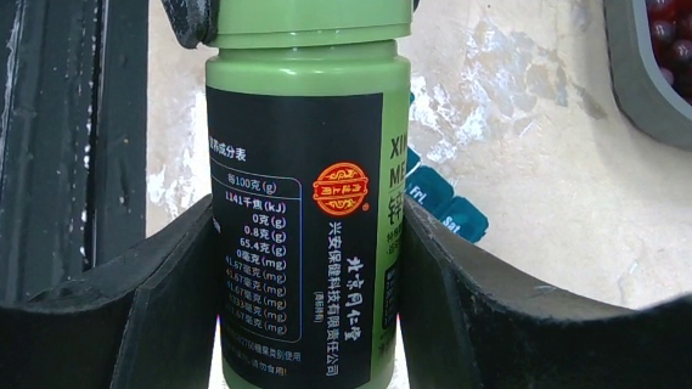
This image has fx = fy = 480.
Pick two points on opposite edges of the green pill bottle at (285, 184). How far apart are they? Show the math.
True span ≈ 4.5 cm
Opposite edges: (212, 183), (404, 187)
Span in the image = √((404 - 212)² + (187 - 183)²) = 192 px
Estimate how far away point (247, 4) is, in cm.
9.5
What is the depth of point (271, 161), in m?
0.100
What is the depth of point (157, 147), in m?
0.348
